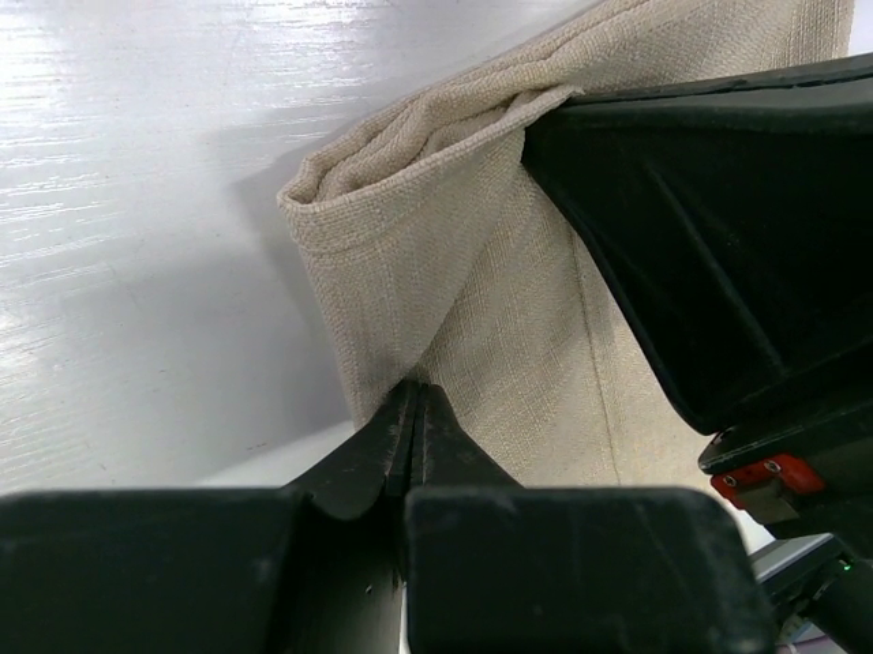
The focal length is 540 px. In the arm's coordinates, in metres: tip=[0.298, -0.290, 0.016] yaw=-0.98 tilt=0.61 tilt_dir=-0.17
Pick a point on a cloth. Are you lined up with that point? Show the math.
Cloth: at (453, 278)
Where the gripper would land if it went straight down: (413, 386)
Gap right in the picture ≈ 0.009 m
Gap up in the picture ≈ 0.034 m
Picture right, in the arm's axes = (cos(yaw), sin(yaw)) = (cos(-0.98), sin(-0.98)) = (0.557, -0.830)
Picture up, in the arm's axes = (-sin(yaw), cos(yaw)) = (0.830, 0.557)
Move = gap right × picture right + gap up × picture up = 0.009 × (0.557, -0.830) + 0.034 × (0.830, 0.557) = (0.033, 0.011) m
Target = tip + move = (0.298, -0.290) + (0.033, 0.011) = (0.331, -0.279) m
Distance to move = √(0.033² + 0.011²) = 0.035 m
Lined up (within 0.02 m)? 0.035 ≥ 0.02, so no
